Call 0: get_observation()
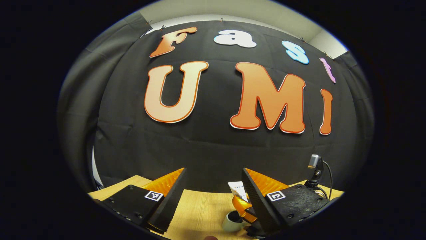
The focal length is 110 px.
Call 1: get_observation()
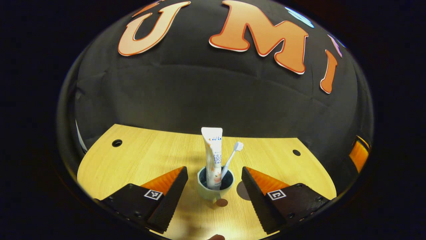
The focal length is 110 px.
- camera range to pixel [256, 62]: 270 millimetres
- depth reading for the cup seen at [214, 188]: 177 millimetres
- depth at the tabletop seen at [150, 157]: 301 millimetres
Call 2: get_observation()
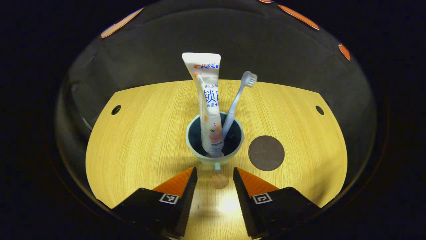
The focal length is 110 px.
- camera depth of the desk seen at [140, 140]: 238 millimetres
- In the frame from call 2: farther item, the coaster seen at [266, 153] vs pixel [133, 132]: Pixel [133, 132]
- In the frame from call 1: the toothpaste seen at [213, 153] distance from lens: 172 millimetres
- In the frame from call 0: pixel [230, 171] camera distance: 412 millimetres
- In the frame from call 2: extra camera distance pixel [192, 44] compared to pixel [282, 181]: 55 millimetres
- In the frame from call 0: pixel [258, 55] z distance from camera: 421 millimetres
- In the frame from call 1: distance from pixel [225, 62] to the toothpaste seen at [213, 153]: 287 millimetres
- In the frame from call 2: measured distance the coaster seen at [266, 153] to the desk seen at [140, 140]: 324 millimetres
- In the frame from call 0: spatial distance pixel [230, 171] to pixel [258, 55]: 664 millimetres
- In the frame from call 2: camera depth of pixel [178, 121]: 273 millimetres
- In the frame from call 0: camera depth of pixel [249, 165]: 406 millimetres
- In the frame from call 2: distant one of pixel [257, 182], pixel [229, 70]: Pixel [229, 70]
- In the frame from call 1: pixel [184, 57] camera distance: 259 millimetres
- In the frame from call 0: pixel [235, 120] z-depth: 401 millimetres
